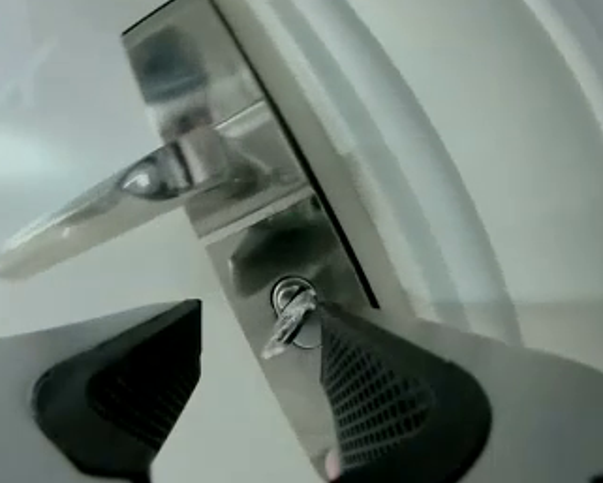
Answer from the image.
> From the camera's viewpoint, is the lever handle at x=100, y=205 closer in than the lock plate at x=211, y=109? Reply YES or NO.
YES
> From the camera's viewpoint, is the point at x=295, y=389 closer in than the point at x=267, y=76? Reply YES or NO.
NO
> From the camera's viewpoint, is the point at x=303, y=399 closer in than the point at x=489, y=312? Reply YES or NO.
NO
> From the camera's viewpoint, is the point at x=267, y=378 closer in than the point at x=265, y=23? Reply YES or NO.
NO
> the depth at the point at x=369, y=241?
about 14.3cm
> What is the Euclidean distance between the lever handle at x=100, y=205 and the lock plate at x=211, y=109?
about 8.2cm
